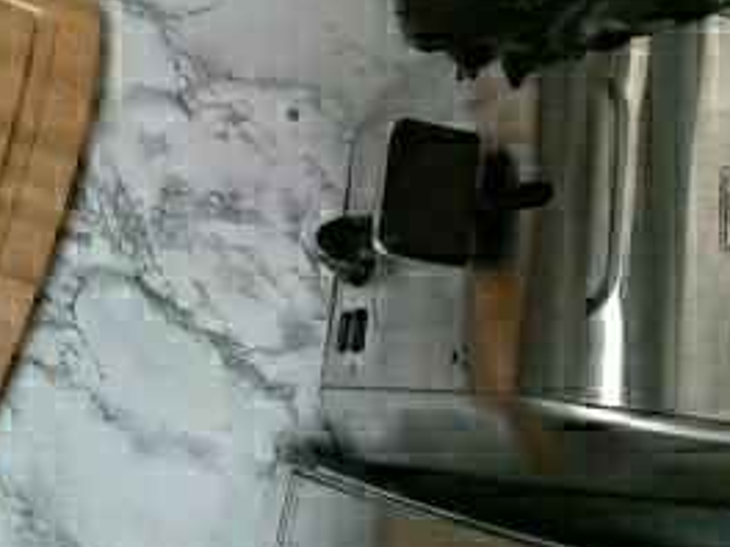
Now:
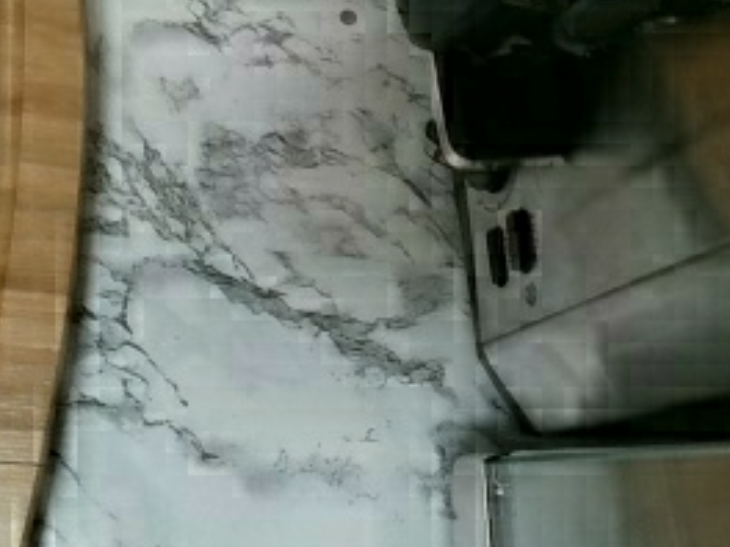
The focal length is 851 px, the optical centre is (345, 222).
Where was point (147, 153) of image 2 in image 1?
[118, 187]
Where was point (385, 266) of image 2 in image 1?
[273, 309]
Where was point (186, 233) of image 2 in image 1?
[133, 253]
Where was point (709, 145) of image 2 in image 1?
[448, 329]
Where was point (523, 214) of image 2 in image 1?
[364, 312]
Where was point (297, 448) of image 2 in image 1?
[175, 426]
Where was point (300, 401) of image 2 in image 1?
[185, 394]
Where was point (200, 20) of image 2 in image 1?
[181, 93]
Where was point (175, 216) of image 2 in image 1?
[127, 239]
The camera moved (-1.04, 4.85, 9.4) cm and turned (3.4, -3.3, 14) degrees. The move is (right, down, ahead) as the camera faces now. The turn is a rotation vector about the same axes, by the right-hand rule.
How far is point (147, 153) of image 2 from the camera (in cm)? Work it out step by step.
Same point in image 1: (118, 187)
Lens distortion: small
With the camera's turn undone = (118, 187) rotated by (-3.4, 3.3, -14) degrees = (173, 287)
Parallax in y = 287 − 153 = 134 px
Pixels from centre = 287 − 222 = 65 px
Depth = (focal length × move down − pixels from centre × move ahead) / parallax = (851 × 4.85 − 65 × 9.4) / 134 = (4127.35 − 611) / 134 = 3516.35 / 134 = 26.2 cm
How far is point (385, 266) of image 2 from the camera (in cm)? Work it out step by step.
Same point in image 1: (273, 309)
Lens distortion: small
With the camera's turn undone = (273, 309) rotated by (-3.4, 3.3, -14) degrees = (351, 369)
Parallax in y = 369 − 266 = 103 px
Pixels from centre = 369 − 222 = 147 px
Depth = (focal length × move down − pixels from centre × move ahead) / parallax = (851 × 4.85 − 147 × 9.4) / 103 = (4127.35 − 1381.8) / 103 = 2745.55 / 103 = 26.7 cm
